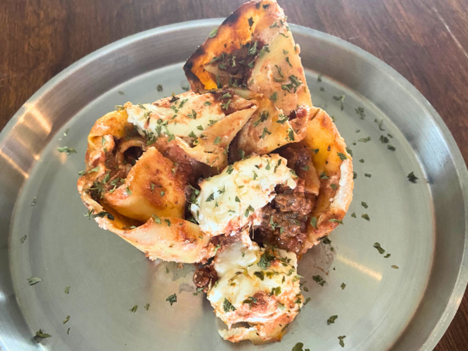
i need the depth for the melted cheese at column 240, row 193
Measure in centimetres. ~23.2cm
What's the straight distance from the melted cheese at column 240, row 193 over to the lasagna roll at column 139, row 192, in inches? ~2.0in
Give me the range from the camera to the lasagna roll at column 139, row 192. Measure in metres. ~0.228m
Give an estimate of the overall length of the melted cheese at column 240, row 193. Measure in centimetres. ~5.5cm
